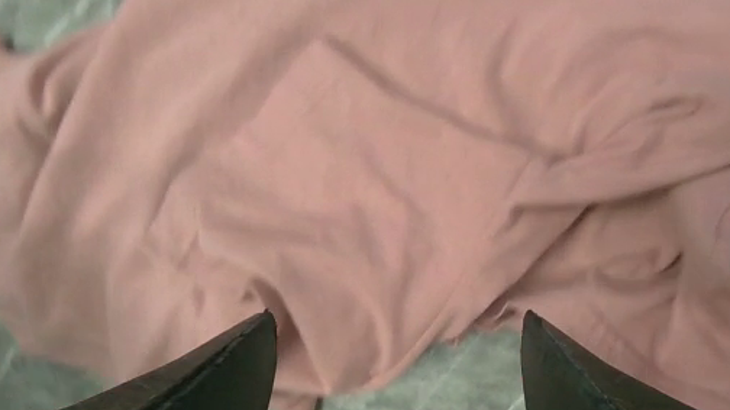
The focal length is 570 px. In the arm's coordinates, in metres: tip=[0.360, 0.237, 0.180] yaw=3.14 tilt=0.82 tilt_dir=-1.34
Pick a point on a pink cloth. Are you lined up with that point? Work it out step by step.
Pink cloth: at (396, 138)
Going straight down, the gripper lands at: (482, 268)
Gap right in the image ≈ -0.048 m
Gap up in the image ≈ 0.071 m
Image right, in the arm's axes = (cos(yaw), sin(yaw)) = (cos(3.14), sin(3.14)) = (-1.000, 0.002)
Image up, in the arm's axes = (-sin(yaw), cos(yaw)) = (-0.002, -1.000)
Move = gap right × image right + gap up × image up = -0.048 × (-1.000, 0.002) + 0.071 × (-0.002, -1.000) = (0.048, -0.071) m
Goal = tip + move = (0.360, 0.237) + (0.048, -0.071) = (0.408, 0.166) m
Length of the move = √(0.048² + (-0.071)²) = 0.086 m
Lined up (within 0.02 m)? 0.086 ≥ 0.02, so no
